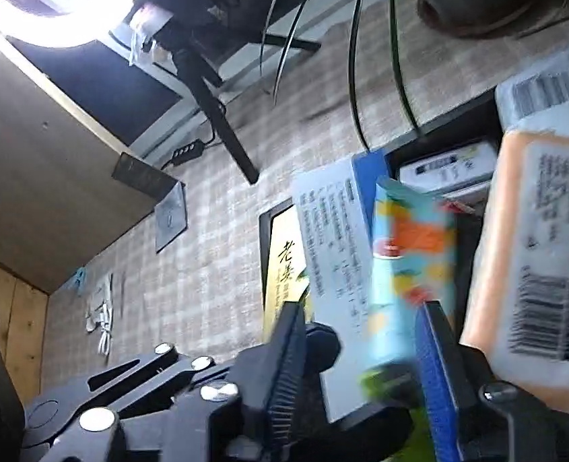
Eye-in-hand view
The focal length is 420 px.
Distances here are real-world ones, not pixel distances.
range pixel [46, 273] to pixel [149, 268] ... 43.5 centimetres
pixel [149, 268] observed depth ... 57.1 centimetres
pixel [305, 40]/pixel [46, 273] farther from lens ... pixel [46, 273]
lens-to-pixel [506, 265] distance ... 12.3 centimetres
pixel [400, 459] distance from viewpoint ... 13.0 centimetres
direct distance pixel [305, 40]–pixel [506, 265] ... 44.0 centimetres
